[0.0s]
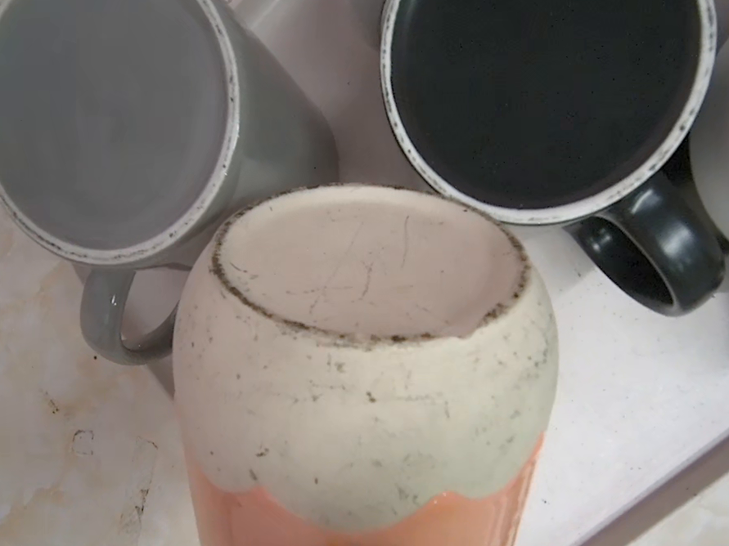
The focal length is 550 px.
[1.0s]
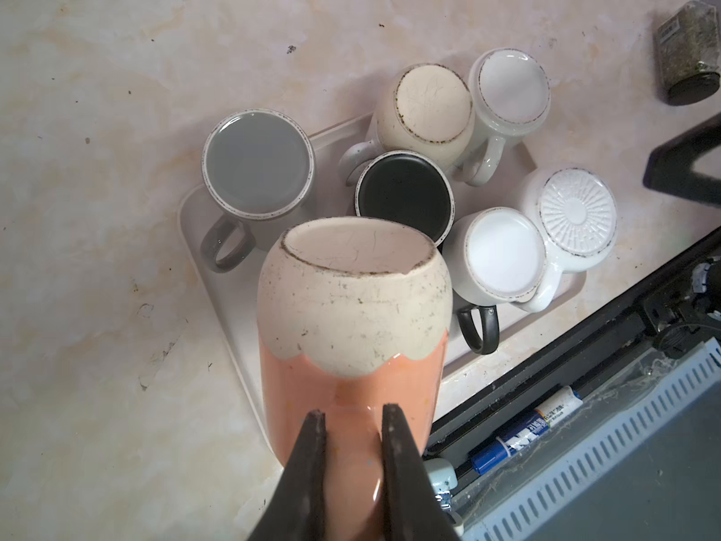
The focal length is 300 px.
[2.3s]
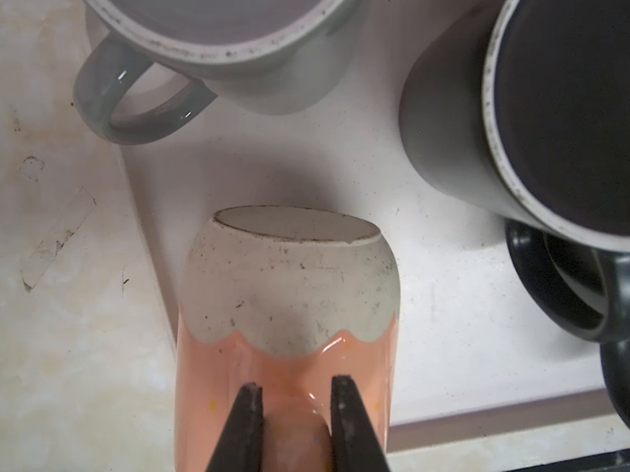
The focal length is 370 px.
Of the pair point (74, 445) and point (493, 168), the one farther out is point (74, 445).
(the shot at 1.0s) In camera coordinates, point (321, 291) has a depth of 4.1 in.
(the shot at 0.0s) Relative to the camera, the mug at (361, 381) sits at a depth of 3.6 in.
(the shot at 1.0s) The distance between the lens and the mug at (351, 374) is 4.1 in.
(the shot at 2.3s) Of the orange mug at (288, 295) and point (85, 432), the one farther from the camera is point (85, 432).
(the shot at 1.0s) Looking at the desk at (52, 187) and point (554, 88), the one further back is point (554, 88).
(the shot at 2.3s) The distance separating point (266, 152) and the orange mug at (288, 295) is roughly 3.8 in.
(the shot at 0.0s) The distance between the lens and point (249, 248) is 4.6 in.
